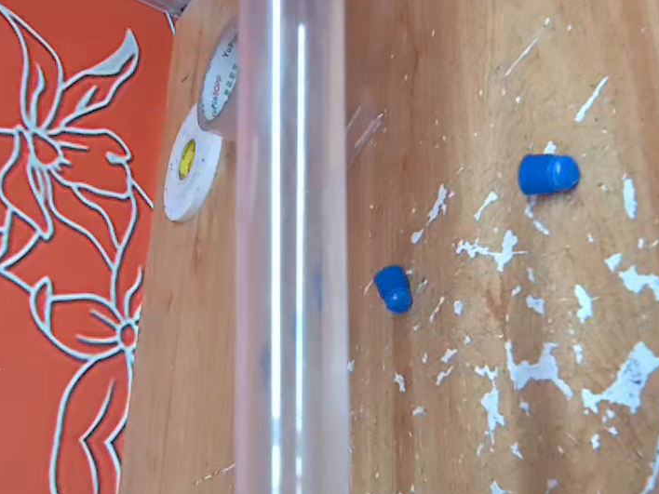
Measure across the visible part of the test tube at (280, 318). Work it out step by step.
Real size ≈ 1.5 cm
Endpoints: (235, 318), (346, 318)
Size in the image = 346 - 235 = 111 px
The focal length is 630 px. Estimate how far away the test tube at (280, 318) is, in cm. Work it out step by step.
Distance from the camera = focal length × real size / size in the image = 630 × 1.5 / 111 = 8.5 cm
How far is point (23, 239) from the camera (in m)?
0.70
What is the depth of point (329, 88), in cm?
8.6
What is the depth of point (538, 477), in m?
0.24
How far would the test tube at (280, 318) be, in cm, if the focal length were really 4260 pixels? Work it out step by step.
Distance from the camera = focal length × real size / size in the image = 4260 × 1.5 / 111 = 57.6 cm
